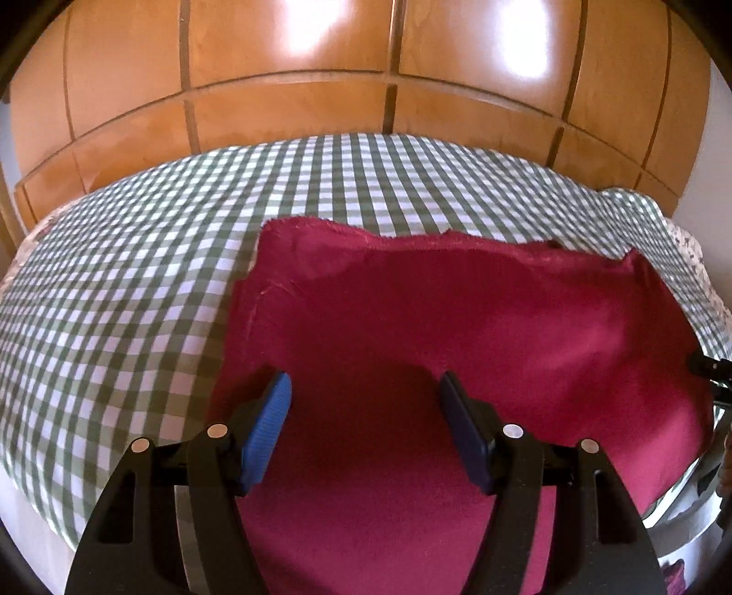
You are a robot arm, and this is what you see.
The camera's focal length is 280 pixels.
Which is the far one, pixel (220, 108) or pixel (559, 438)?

Pixel (220, 108)

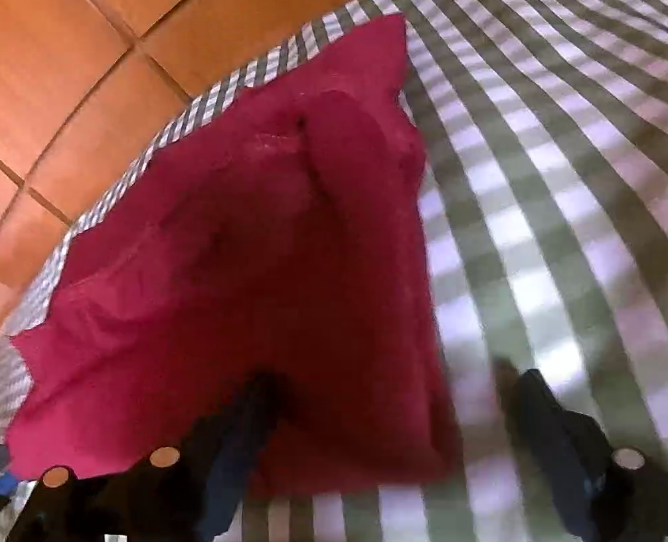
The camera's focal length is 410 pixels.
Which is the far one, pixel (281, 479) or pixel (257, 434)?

Pixel (281, 479)

